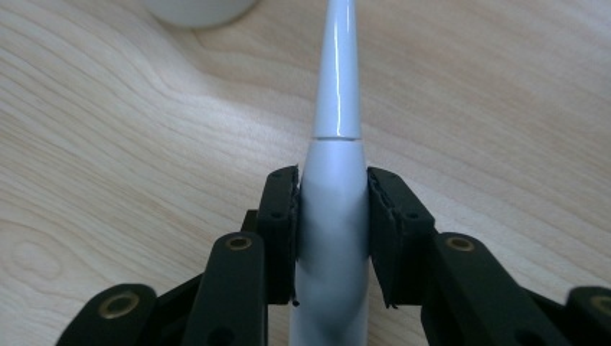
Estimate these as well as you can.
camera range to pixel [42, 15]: 152 millimetres
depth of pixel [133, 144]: 141 millimetres
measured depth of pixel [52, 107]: 145 millimetres
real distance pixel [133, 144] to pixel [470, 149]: 149 millimetres
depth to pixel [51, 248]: 136 millimetres
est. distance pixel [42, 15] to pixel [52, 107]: 48 millimetres
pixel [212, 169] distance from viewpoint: 137 millimetres
